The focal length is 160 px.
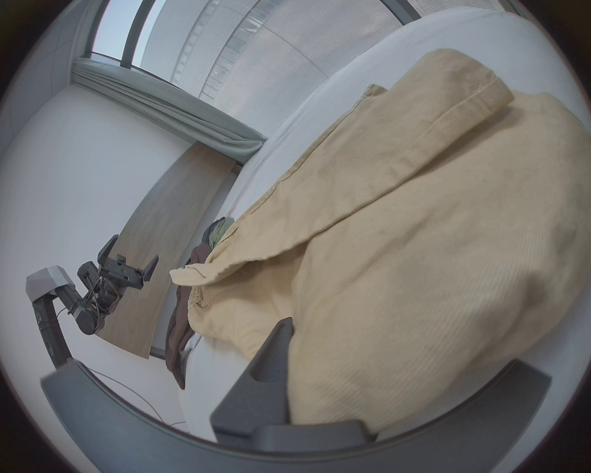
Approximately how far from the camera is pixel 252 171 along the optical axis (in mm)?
623

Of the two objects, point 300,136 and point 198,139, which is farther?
point 198,139

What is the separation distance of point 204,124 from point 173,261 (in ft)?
3.190

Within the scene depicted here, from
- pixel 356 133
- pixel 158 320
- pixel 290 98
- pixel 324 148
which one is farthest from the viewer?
pixel 290 98

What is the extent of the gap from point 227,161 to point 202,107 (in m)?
0.472

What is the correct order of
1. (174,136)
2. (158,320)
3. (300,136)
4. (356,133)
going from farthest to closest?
(174,136)
(158,320)
(300,136)
(356,133)

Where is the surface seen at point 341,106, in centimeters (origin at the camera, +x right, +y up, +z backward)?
(8.7, 24.3, -23.9)

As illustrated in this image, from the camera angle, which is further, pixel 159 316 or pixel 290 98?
pixel 290 98

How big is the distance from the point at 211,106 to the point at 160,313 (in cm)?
132.8

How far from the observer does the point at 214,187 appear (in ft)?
3.485

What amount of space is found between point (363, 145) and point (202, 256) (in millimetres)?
486

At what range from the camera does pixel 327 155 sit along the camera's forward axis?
0.671 feet

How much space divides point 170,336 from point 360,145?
0.616m

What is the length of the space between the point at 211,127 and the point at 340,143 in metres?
1.221

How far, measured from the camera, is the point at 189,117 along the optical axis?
85.7cm

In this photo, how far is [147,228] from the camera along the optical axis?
0.709 metres

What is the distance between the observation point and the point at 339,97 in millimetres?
280

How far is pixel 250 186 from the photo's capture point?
50.7 centimetres

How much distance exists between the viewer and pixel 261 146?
1072 millimetres

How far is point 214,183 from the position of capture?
1.073m

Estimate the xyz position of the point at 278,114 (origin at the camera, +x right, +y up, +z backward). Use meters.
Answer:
(-0.115, 0.883, -0.967)

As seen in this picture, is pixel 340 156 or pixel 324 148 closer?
pixel 340 156

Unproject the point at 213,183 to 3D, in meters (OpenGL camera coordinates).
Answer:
(-0.595, 0.394, -1.065)
